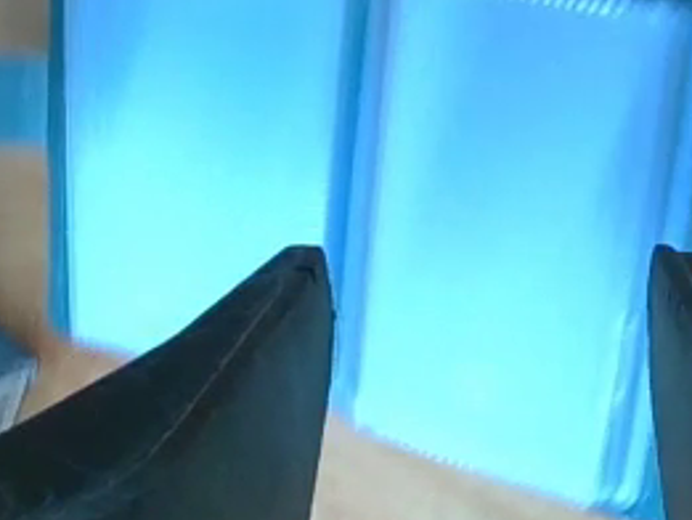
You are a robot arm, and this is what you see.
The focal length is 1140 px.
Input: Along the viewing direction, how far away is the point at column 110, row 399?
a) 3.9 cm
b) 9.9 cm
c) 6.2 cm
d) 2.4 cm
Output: b) 9.9 cm
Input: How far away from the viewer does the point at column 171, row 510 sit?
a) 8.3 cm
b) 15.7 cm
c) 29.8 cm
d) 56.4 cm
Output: a) 8.3 cm
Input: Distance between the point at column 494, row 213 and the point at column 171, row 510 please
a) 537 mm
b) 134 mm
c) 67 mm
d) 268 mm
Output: b) 134 mm
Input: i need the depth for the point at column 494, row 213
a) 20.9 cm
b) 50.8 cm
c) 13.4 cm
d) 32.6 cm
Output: a) 20.9 cm
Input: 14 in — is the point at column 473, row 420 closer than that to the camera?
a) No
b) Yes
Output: b) Yes
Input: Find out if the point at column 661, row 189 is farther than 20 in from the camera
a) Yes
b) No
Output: b) No
